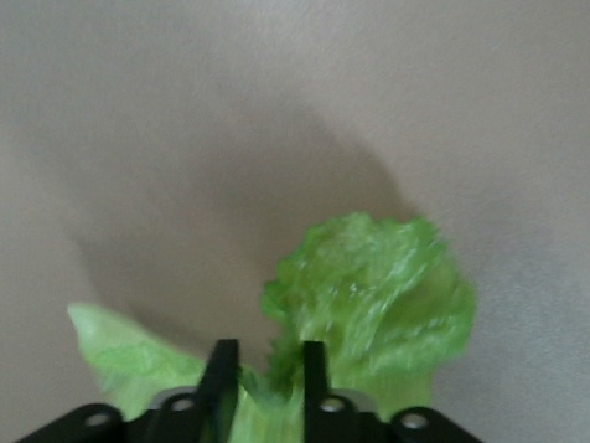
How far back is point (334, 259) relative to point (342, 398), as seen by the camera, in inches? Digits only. 2.0
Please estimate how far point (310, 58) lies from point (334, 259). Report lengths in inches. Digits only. 3.2
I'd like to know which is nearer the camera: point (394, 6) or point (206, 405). point (206, 405)
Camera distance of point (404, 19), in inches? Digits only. 7.3
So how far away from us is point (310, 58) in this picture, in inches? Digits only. 7.6
